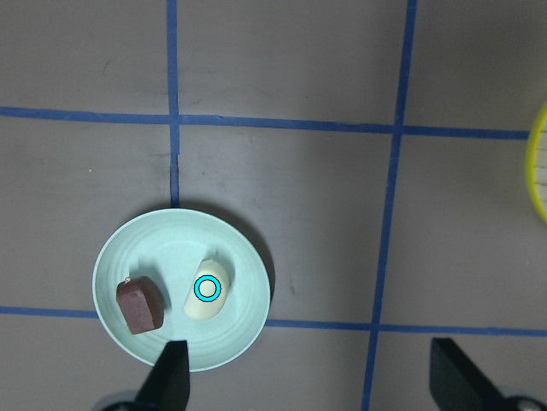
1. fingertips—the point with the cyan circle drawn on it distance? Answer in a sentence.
The distance from the fingertips to the point with the cyan circle drawn on it is 27.9 centimeters.
